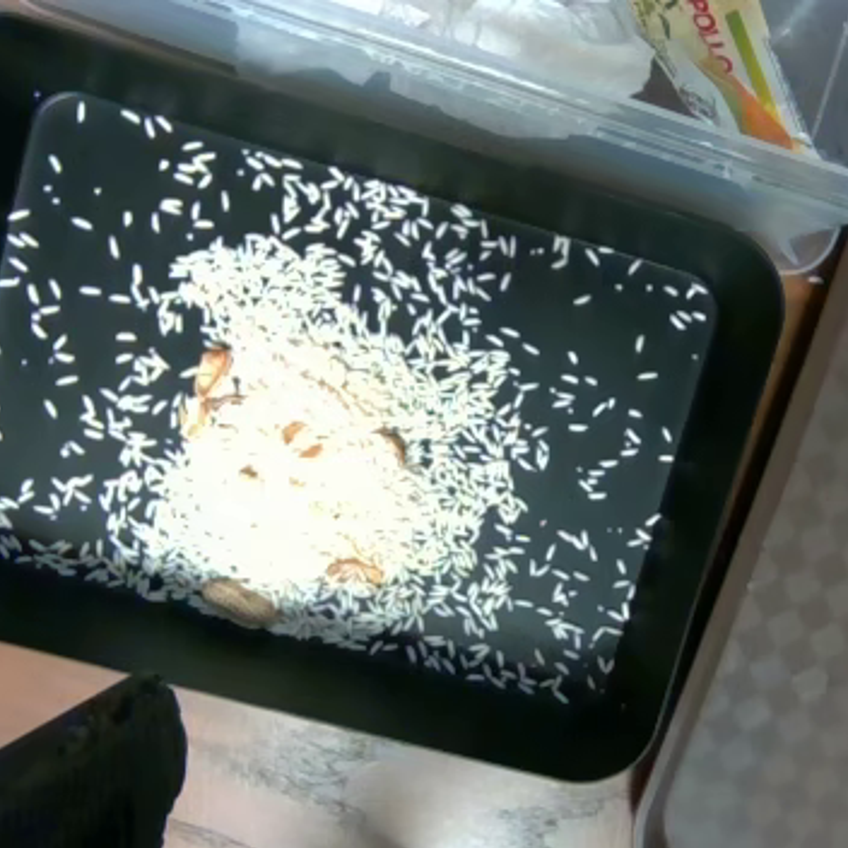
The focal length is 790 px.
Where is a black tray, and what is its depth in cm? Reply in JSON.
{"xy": [3, 61], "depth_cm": 24.3}
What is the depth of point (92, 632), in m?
0.27
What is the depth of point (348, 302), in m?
0.28
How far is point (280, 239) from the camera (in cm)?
27.5
